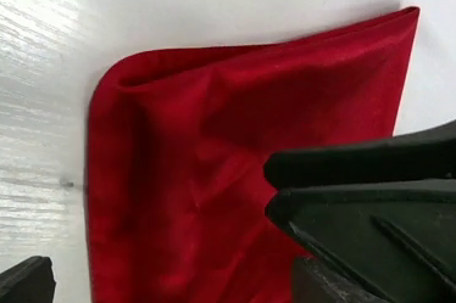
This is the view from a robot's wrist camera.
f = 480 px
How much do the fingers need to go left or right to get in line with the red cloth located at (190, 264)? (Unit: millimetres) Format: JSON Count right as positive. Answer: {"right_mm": 6}
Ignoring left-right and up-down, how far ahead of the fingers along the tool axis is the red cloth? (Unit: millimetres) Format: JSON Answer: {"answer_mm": 53}
